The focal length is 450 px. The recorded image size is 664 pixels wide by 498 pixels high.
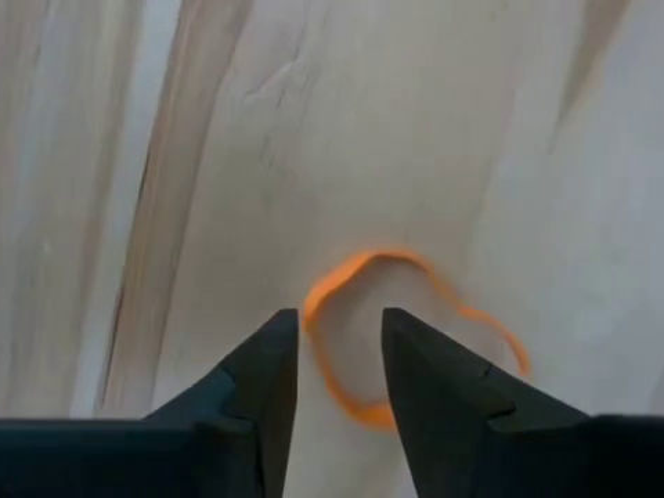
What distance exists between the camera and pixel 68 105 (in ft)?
0.310

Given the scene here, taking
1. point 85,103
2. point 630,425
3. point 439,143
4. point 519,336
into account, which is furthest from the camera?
point 519,336

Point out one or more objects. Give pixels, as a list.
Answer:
- loose orange rubber band (378, 259)

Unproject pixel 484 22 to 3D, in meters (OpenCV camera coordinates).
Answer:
(0.039, -0.059, 0.118)

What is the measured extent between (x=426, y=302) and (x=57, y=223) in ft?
0.319

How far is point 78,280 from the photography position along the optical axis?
102 mm

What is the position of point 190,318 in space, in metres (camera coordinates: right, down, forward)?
(-0.036, 0.018, 0.111)

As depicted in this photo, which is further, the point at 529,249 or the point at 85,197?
the point at 529,249

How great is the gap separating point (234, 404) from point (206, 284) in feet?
0.181

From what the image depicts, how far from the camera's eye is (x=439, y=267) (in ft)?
0.422

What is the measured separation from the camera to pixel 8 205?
0.095 metres

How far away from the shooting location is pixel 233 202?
109 millimetres

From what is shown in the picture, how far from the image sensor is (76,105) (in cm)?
9.5

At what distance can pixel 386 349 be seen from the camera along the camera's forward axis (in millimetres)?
102

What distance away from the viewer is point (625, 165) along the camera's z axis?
0.140 m

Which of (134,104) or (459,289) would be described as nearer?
(134,104)

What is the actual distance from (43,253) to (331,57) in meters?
0.082
